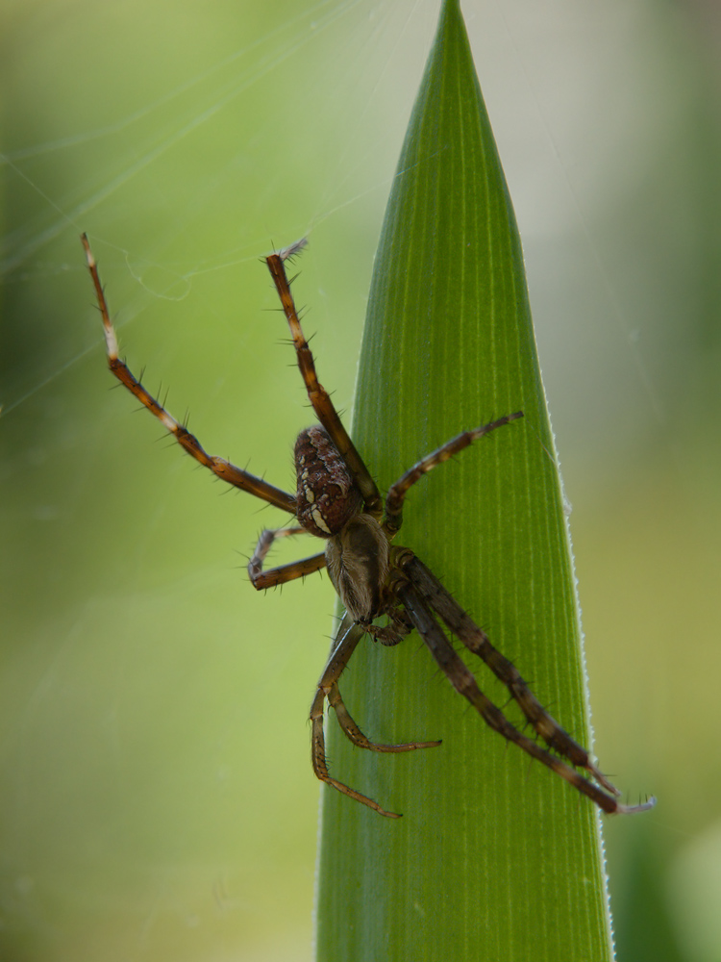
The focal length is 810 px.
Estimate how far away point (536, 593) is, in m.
0.03
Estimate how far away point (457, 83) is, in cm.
2.7
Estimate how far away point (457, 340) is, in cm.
2.7
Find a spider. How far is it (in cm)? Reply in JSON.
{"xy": [370, 566], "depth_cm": 3.6}
